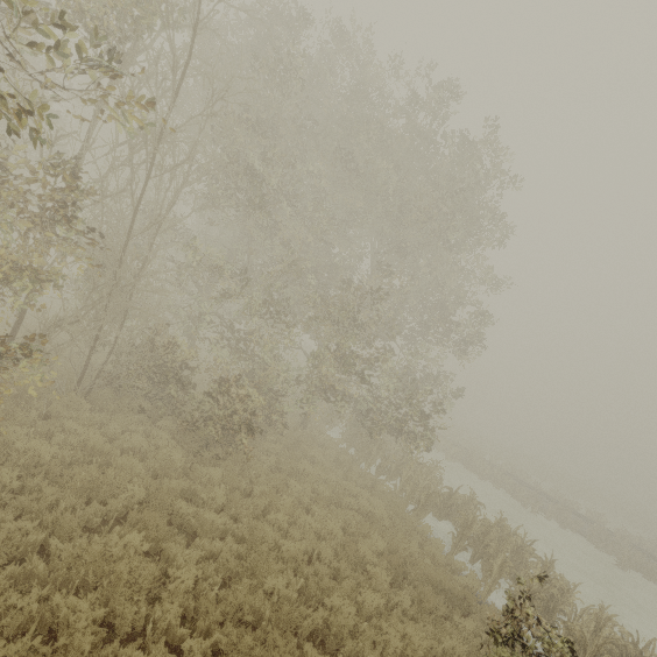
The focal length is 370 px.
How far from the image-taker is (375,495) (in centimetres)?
1345

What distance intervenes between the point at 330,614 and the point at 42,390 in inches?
341

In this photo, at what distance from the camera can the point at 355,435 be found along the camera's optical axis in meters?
18.8

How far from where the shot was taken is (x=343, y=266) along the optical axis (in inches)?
712

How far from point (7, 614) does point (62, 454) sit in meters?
3.79

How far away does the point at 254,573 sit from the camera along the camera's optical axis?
7038 mm

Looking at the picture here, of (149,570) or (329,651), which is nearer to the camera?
(149,570)

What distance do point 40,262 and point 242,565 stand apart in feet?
22.4

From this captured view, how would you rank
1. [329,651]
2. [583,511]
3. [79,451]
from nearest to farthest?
[329,651]
[79,451]
[583,511]

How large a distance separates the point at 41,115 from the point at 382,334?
1573 cm

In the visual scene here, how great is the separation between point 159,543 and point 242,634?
7.08ft

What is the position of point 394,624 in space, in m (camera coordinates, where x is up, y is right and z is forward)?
(-5.79, 1.29, 7.01)

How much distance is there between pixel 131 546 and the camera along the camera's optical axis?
5.90m

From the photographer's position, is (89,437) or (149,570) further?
(89,437)

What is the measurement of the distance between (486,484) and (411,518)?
21.4m

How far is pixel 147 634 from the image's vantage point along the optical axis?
5.01m

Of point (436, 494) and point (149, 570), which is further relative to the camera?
point (436, 494)

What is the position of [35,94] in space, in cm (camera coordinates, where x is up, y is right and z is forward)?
(206, -258, 346)

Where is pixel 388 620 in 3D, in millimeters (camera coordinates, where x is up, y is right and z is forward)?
(-5828, 1203, 7184)

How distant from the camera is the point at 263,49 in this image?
47.1 feet

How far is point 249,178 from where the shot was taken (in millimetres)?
11260

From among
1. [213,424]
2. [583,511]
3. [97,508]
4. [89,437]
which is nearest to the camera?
[97,508]

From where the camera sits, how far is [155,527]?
6768mm
